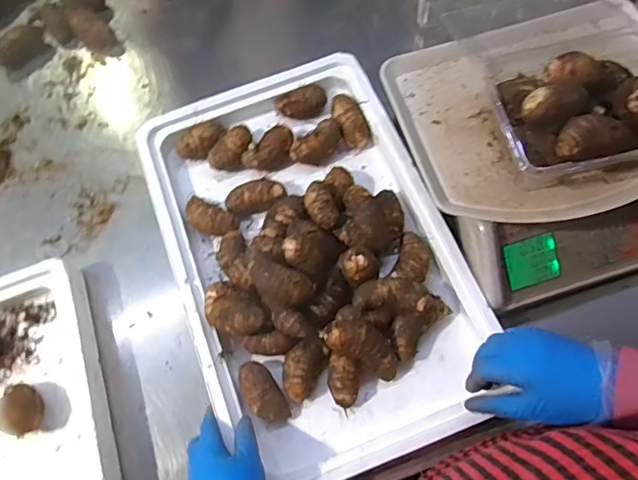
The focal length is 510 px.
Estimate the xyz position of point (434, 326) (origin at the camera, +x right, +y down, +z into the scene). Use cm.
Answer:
(12.5, 9.3, 55.3)

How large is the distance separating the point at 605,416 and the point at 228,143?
1.588ft

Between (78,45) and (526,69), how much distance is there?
64.5 centimetres

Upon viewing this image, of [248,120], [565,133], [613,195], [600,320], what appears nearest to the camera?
[565,133]

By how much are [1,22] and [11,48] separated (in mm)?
81

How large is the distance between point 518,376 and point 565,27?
0.401 m

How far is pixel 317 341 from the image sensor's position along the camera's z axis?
1.711ft

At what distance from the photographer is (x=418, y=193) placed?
1.941 ft

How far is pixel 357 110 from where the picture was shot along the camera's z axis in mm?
645

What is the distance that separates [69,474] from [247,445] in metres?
0.202

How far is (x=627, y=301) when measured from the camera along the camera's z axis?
0.596 meters

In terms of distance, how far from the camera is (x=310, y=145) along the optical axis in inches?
24.59

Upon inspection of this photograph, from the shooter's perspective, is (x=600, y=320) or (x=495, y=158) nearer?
(x=495, y=158)

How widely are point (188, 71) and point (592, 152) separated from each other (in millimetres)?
596

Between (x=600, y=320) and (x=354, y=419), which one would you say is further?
(x=600, y=320)

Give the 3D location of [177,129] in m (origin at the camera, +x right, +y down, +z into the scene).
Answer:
(-0.182, -0.142, 0.655)

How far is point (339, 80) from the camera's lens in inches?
26.68

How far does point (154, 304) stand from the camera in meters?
0.617

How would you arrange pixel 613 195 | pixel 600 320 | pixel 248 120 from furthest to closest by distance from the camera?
pixel 248 120
pixel 600 320
pixel 613 195

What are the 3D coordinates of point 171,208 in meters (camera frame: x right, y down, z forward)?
(-0.176, -0.037, 0.610)

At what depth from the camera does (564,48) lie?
0.585 meters

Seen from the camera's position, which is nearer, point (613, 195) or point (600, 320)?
point (613, 195)

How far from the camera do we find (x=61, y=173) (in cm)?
70.0
